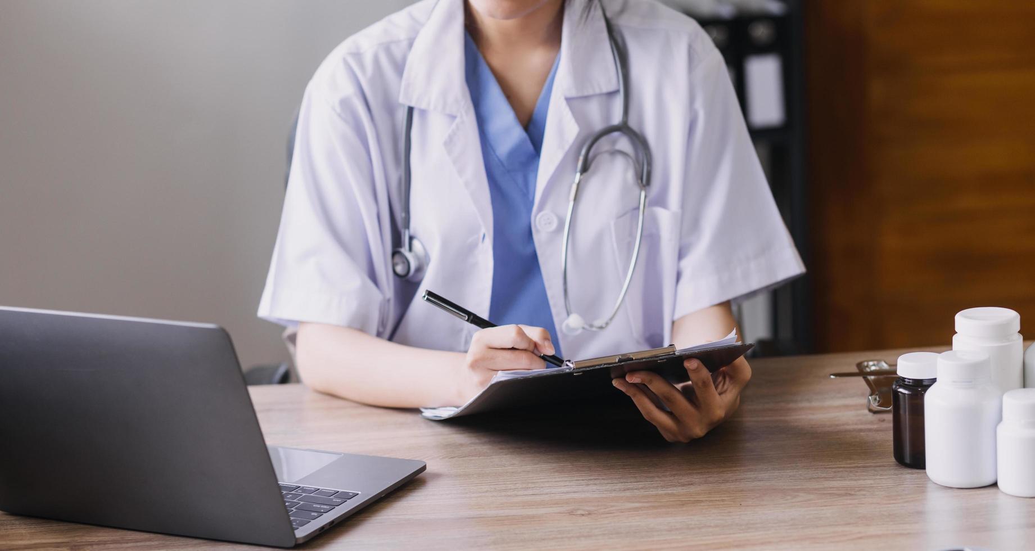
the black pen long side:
0.14 m
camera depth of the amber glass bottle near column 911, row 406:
1.12 m
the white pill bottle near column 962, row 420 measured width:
0.06 m
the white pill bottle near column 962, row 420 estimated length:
0.10 m
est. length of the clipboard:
0.28 m
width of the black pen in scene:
0.01 m
